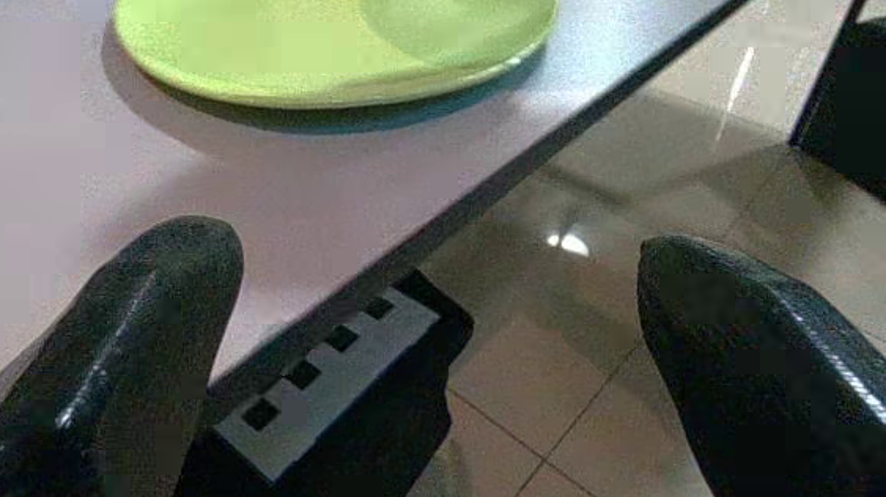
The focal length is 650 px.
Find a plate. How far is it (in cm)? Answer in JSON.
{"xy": [321, 21], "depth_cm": 31.7}
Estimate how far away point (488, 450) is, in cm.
90.1
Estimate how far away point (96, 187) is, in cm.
22.1
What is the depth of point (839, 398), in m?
0.061
